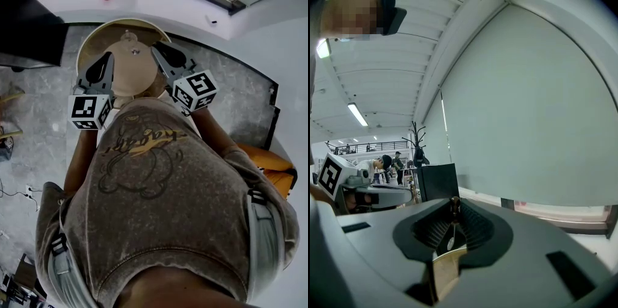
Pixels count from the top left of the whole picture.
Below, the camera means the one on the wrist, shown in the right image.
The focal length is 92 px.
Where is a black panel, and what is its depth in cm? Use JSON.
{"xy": [437, 182], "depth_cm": 85.0}
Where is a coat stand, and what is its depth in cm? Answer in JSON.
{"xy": [416, 137], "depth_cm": 130.1}
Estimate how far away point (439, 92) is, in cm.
167.1
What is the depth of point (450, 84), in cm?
128.9
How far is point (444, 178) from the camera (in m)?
0.897
